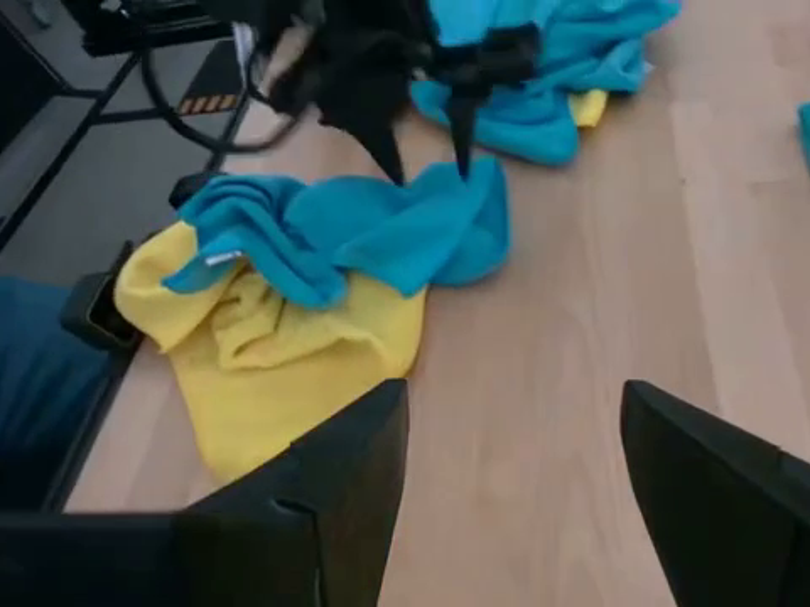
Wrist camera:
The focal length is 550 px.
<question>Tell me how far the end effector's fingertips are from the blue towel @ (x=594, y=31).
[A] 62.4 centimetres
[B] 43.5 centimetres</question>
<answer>B</answer>
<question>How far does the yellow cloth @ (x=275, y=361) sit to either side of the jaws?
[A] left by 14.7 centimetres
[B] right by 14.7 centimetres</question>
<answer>A</answer>
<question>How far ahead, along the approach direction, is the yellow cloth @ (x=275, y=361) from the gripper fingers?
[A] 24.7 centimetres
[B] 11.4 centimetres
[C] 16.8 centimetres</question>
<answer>A</answer>
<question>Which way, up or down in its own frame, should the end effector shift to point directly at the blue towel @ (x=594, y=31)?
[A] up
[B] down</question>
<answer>A</answer>
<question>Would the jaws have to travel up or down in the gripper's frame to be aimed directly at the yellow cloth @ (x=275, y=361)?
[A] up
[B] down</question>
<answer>B</answer>
